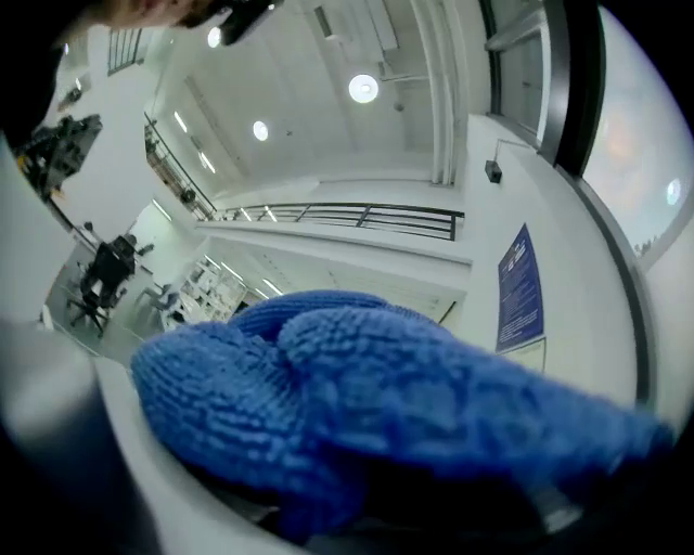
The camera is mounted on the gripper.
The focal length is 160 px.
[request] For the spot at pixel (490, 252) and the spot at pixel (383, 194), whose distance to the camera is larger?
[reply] the spot at pixel (383, 194)
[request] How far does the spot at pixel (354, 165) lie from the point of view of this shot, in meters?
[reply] Estimated at 3.5 m.
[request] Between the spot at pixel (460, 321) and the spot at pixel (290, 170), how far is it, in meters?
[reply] My estimate is 5.3 m.
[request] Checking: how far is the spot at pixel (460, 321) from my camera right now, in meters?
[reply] Somewhere near 1.3 m.
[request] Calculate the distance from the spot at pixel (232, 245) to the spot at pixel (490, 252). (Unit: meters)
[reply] That's roughly 4.1 m.
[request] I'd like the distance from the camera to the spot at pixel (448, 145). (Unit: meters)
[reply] 1.9 m, roughly.
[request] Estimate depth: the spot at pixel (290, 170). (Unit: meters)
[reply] Approximately 4.3 m.
